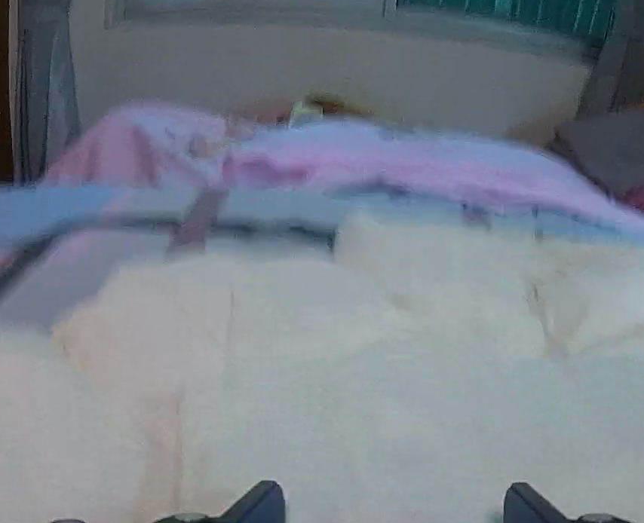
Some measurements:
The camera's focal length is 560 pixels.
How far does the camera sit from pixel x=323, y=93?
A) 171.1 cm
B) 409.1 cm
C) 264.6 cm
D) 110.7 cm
A
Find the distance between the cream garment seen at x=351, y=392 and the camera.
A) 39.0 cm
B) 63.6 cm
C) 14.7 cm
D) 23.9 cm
D
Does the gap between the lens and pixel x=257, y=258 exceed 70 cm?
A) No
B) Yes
A
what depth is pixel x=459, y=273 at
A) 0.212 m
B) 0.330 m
B
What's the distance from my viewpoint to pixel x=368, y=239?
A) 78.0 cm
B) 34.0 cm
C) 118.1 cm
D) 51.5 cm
B
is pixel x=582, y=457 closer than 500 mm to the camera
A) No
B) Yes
B
